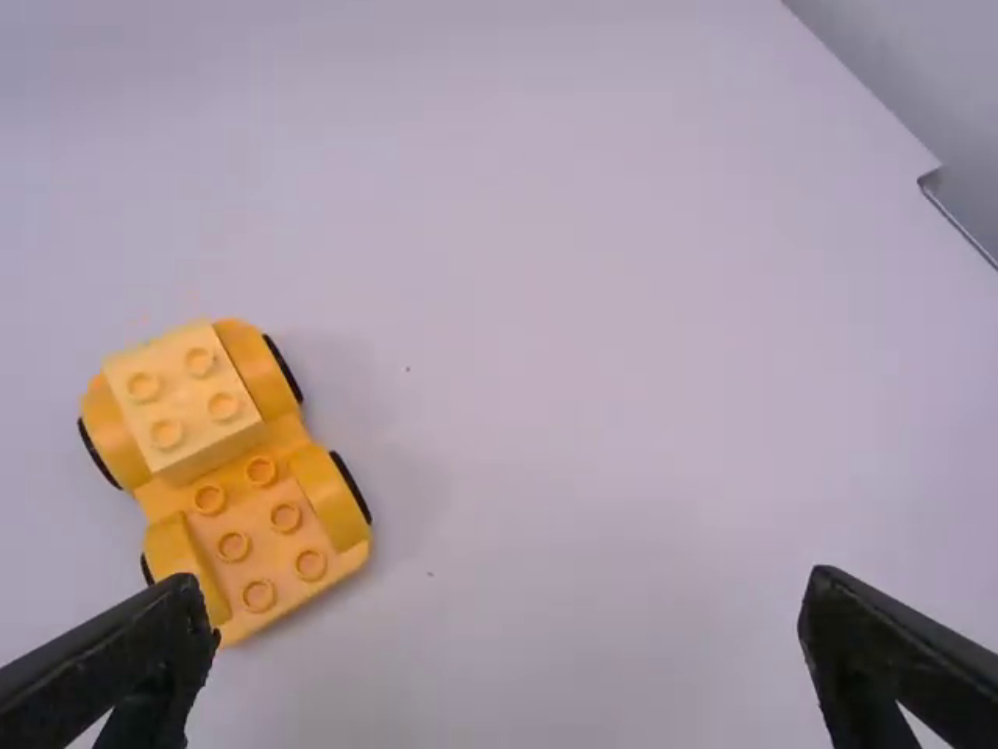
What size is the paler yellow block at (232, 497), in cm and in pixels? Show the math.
True size ≈ 8.7 cm
Edges: (143, 345), (296, 606)
Size in the image = sqrt((296 - 143)^2 + (606 - 345)^2) = 303 px
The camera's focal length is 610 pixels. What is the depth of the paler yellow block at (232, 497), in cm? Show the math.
Depth = focal length * true size / size in the image = 610 * 8.7 / 303 = 17.5 cm
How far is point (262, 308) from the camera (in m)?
0.23
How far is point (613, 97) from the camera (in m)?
0.31
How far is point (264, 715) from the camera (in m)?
0.18
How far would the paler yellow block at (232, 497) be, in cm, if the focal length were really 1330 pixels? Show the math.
Depth = focal length * true size / size in the image = 1330 * 8.7 / 303 = 38.2 cm
